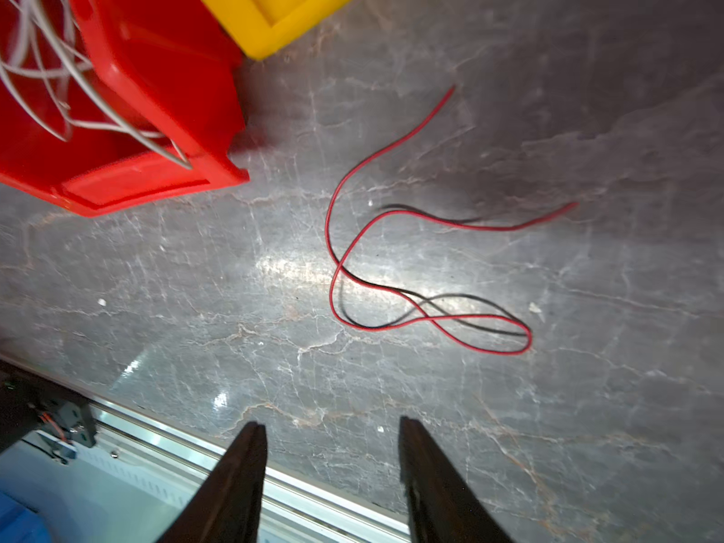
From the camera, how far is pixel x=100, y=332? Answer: The camera is separated from pixel x=100, y=332 by 26.3 centimeters.
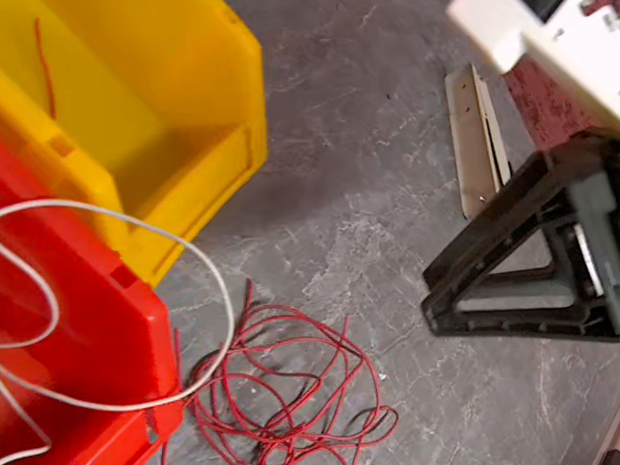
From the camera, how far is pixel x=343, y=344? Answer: The camera is separated from pixel x=343, y=344 by 39.1 centimeters.
